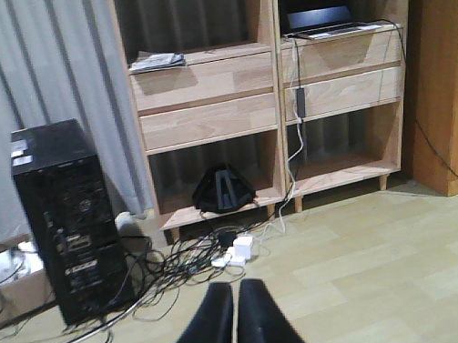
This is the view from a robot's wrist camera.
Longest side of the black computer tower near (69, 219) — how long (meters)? ~0.77 meters
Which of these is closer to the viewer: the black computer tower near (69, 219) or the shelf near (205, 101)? the black computer tower
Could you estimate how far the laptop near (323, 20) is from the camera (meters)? ~1.94 meters
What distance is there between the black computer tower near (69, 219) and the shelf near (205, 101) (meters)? ~0.68 meters
